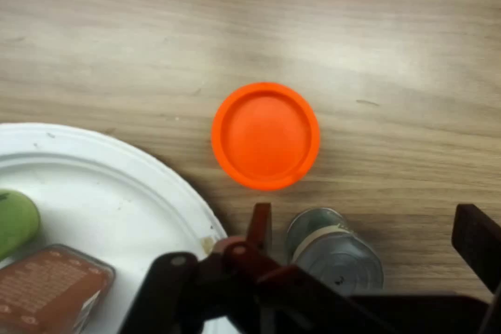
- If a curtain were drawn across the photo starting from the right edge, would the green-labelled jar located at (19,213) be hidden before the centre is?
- no
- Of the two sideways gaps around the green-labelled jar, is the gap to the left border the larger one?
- no
